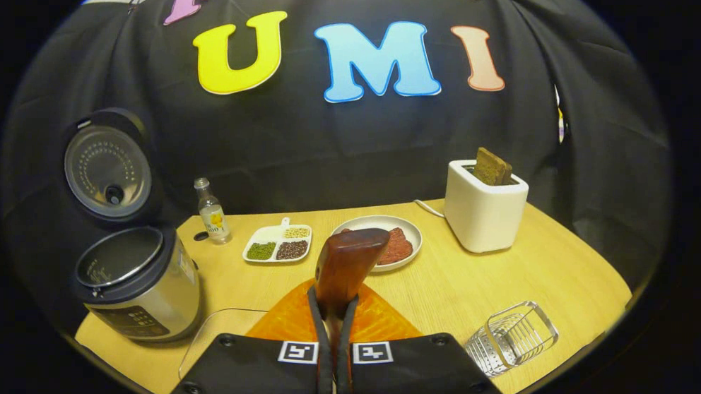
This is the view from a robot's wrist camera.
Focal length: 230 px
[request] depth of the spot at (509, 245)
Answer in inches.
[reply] approximately 15.3 inches
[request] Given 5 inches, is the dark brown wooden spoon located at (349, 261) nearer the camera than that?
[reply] yes
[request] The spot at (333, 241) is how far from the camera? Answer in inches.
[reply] approximately 3.8 inches
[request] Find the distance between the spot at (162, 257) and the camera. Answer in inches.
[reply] approximately 9.2 inches
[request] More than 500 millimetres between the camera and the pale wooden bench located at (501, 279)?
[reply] no
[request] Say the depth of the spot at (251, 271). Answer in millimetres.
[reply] approximately 423 millimetres
